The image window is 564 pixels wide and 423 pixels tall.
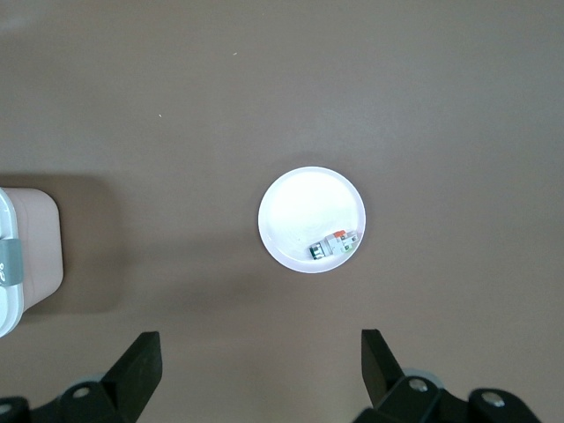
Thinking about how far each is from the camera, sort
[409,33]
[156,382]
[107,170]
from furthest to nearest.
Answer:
[107,170]
[409,33]
[156,382]

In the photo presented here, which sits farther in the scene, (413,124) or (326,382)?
(326,382)

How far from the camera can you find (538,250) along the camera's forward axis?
0.598 meters

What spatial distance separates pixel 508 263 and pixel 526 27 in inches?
15.75

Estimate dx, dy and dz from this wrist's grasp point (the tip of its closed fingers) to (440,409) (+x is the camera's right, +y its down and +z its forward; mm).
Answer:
(56, -3, -66)

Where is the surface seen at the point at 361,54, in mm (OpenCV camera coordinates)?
(131, -268, 572)

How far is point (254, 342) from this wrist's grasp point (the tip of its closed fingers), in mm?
501

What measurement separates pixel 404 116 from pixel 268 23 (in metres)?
0.280

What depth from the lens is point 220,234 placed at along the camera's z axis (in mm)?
610

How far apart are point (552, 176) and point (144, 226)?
72.2 centimetres

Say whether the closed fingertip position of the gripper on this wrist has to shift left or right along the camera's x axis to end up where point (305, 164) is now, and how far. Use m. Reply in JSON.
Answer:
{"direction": "right", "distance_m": 0.048}

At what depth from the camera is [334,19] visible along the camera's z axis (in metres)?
0.567

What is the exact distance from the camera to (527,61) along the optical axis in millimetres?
566

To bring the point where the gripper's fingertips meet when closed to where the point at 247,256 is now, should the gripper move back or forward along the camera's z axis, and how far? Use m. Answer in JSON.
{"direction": "forward", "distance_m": 0.449}

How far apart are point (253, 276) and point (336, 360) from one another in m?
0.221

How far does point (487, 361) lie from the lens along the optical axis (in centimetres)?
62.1

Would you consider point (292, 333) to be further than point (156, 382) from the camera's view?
Yes

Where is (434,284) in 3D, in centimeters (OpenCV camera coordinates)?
(26.9, 12.8, 60.9)

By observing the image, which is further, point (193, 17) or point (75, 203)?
point (75, 203)

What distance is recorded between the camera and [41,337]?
63.9 centimetres

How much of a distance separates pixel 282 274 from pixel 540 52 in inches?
22.67

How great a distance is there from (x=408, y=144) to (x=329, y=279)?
0.902 ft

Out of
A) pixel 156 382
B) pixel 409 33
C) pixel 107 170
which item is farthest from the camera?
pixel 107 170

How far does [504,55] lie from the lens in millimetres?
566

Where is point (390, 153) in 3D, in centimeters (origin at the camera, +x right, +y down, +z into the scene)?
(18.4, -10.2, 58.8)

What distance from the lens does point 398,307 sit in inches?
24.22

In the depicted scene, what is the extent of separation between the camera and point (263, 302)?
62.1cm
